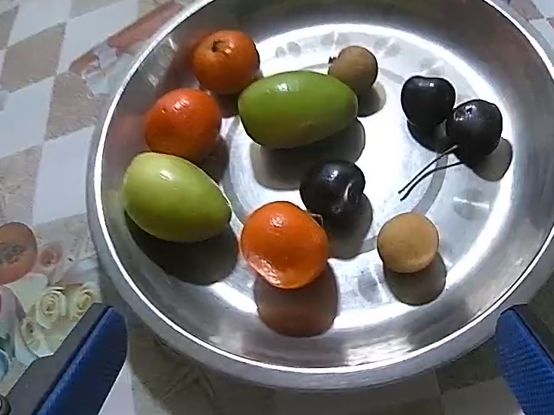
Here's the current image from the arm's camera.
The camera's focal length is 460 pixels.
Would shoving the metal bowl seen at <505, 217> rightward bring it closer to the middle of the picture?
(A) no (B) yes
(A)

Suppose two grippers wait at opposite side edges of the image. Which one, right or left, has the longer reach to the metal bowl seen at <505, 217>?
(A) right (B) left
(B)

